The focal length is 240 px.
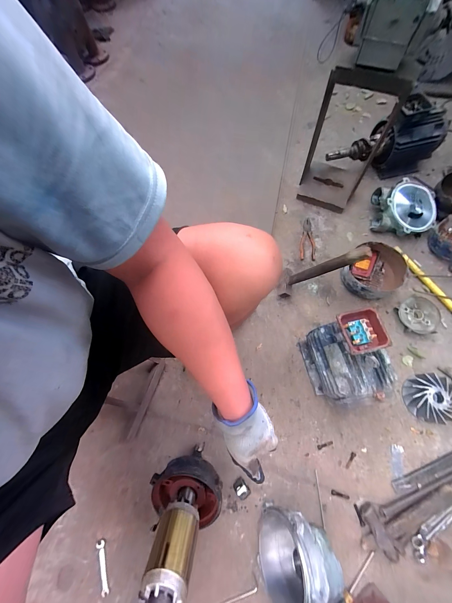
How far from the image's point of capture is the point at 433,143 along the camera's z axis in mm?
901

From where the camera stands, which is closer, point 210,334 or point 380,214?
point 210,334

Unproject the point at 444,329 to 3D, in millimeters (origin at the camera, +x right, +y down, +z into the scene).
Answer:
(748, 97, 819)

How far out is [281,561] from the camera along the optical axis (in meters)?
0.593

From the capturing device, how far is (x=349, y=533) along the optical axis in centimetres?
63.8

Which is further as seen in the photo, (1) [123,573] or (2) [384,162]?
(2) [384,162]

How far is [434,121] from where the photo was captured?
2.816 feet

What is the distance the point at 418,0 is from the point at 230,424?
0.893 m

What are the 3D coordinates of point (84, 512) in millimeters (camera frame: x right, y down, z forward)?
(-405, 605, 686)

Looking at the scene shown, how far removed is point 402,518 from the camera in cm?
62.2

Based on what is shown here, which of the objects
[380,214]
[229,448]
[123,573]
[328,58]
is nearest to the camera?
[229,448]

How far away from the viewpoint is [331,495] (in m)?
0.670

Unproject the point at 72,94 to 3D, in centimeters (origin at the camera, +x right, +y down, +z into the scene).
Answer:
(-10.0, -13.6, 15.7)

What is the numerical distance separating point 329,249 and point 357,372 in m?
0.523

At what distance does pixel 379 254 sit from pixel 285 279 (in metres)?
0.347

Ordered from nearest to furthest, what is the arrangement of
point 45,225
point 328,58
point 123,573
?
point 45,225
point 123,573
point 328,58

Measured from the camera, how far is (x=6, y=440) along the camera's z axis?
0.227 meters

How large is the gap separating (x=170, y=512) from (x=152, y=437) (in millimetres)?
263

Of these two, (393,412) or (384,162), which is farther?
(384,162)

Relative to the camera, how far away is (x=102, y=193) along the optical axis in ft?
0.617

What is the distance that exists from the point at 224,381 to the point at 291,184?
97.7 cm

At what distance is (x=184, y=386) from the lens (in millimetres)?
787

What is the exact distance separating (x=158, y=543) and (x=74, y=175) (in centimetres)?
60.1
